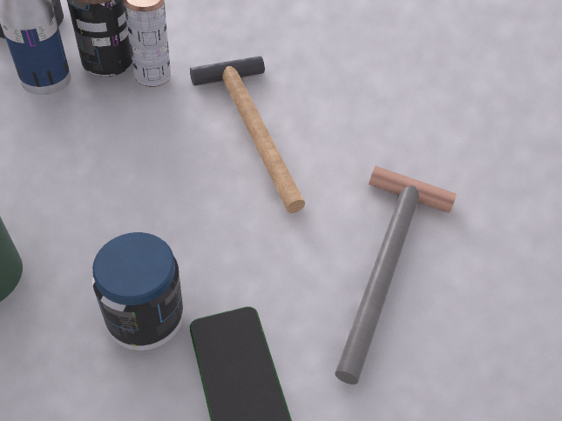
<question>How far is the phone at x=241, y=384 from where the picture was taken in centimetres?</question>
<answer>Roughly 57.5 centimetres.</answer>
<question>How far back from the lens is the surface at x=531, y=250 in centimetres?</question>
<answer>It's about 71.6 centimetres away.</answer>
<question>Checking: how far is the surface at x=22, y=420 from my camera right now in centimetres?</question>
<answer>The camera is 54.8 centimetres from the surface at x=22, y=420.</answer>
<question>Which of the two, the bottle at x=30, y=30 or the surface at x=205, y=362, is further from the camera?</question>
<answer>The bottle at x=30, y=30 lies farther out.</answer>
